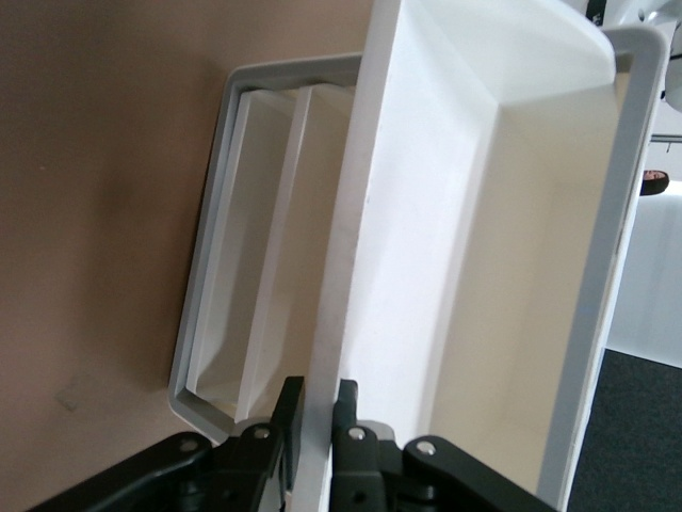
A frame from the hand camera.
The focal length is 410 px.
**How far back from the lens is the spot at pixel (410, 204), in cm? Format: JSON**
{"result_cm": 22.0}

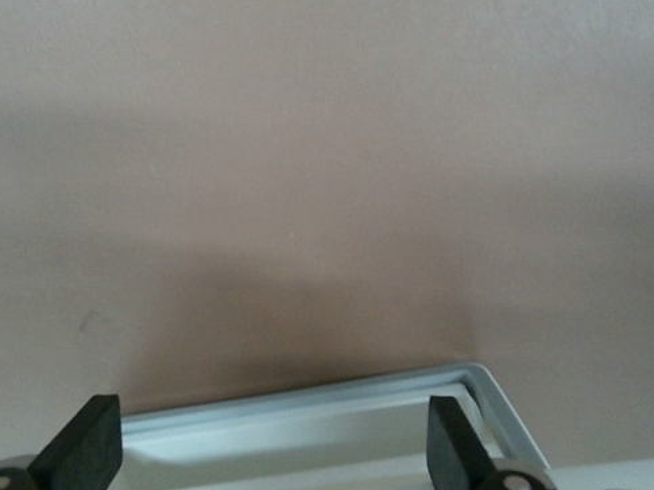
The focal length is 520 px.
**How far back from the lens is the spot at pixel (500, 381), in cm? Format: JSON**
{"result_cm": 37.9}

